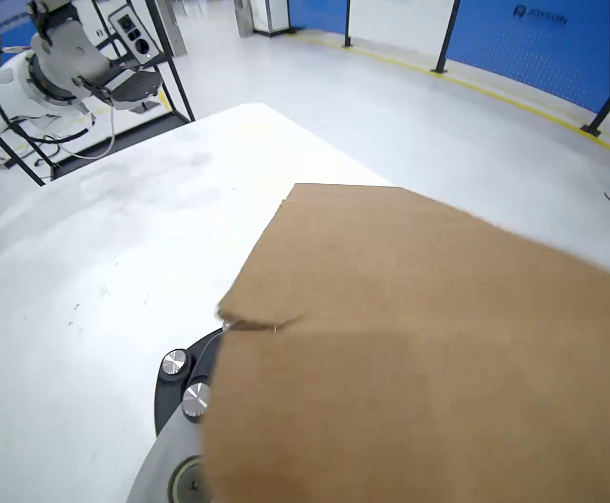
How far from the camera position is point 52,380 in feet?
0.73

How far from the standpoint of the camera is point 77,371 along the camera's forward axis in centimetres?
22.6

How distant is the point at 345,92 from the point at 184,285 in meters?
2.48

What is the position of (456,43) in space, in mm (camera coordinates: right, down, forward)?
(1663, -1974, 1888)

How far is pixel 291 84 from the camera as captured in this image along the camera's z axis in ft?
7.60

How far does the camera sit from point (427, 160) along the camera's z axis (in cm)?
140.5

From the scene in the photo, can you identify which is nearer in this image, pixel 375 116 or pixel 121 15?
pixel 121 15

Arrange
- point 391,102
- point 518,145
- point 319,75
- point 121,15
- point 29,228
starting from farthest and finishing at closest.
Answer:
point 319,75, point 391,102, point 518,145, point 29,228, point 121,15

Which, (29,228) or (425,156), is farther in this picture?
(425,156)

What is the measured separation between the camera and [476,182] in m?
1.24

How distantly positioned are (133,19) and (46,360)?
0.41 metres

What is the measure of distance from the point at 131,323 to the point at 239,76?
10.216 ft

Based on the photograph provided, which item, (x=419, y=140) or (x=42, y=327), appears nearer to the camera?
(x=42, y=327)

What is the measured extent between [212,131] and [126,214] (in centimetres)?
24.7

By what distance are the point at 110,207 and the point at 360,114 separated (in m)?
2.01

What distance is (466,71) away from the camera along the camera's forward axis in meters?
2.03

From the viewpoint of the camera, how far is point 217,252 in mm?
292

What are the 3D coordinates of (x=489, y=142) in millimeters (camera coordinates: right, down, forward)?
(1427, -750, 1423)

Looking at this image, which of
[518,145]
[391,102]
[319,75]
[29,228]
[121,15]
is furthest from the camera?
[319,75]

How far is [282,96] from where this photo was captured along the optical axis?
2154 millimetres

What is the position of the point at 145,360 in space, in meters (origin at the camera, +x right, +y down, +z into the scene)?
(-0.134, 0.107, 0.226)

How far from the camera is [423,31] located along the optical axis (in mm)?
2067

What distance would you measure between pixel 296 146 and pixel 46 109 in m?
0.35
